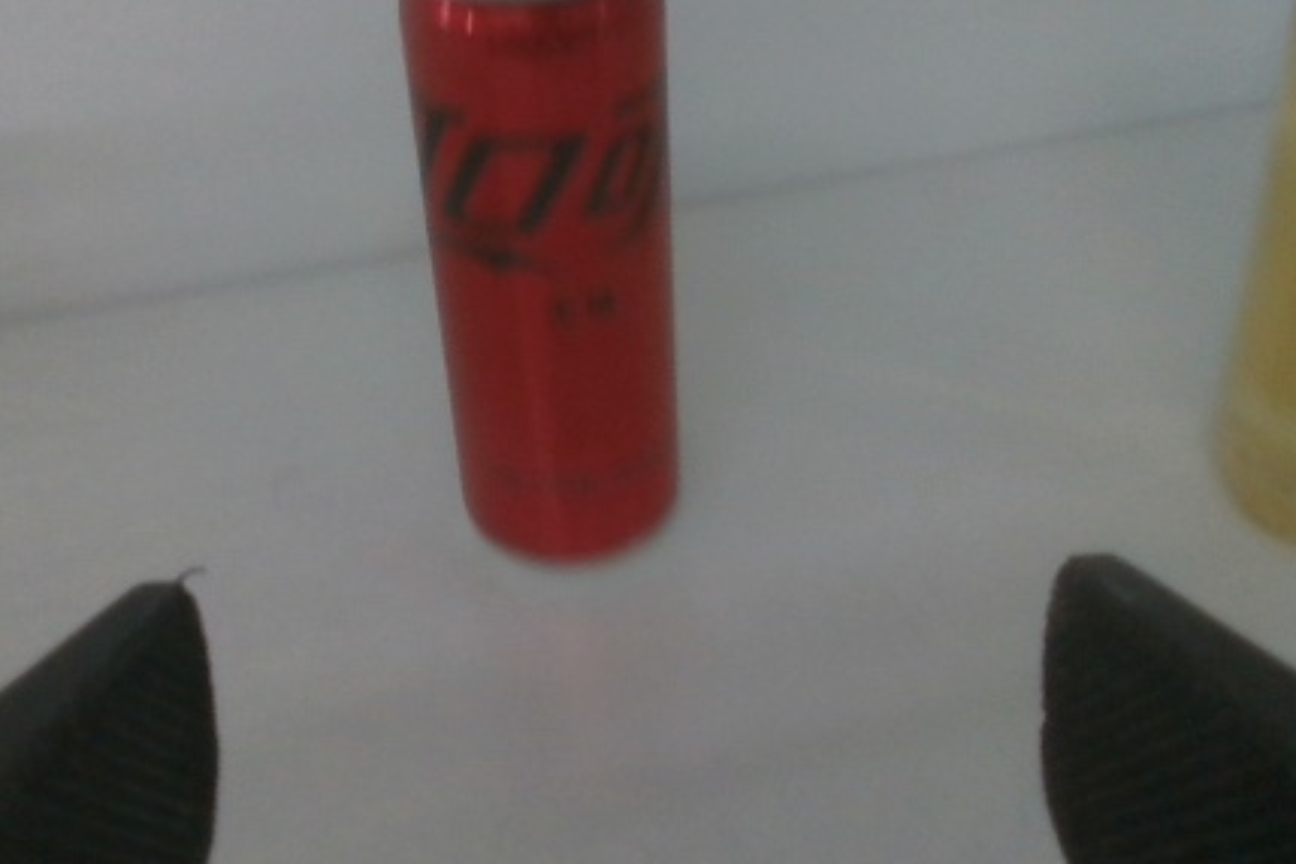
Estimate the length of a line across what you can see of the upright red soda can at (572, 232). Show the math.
Actual size ~ 5.2 cm
Edges: (426, 238), (667, 229)
Apparent size = sqrt((667 - 426)**2 + (238 - 229)**2) = 241 px
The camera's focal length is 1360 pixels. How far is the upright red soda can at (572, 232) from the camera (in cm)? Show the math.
Distance from the camera = focal length * actual size / apparent size = 1360 * 5.2 / 241 = 29.3 cm
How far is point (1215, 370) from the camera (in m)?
0.396
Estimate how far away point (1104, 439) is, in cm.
37.2
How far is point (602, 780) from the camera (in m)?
0.282
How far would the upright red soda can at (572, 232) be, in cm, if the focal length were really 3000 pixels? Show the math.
Distance from the camera = focal length * actual size / apparent size = 3000 * 5.2 / 241 = 64.7 cm
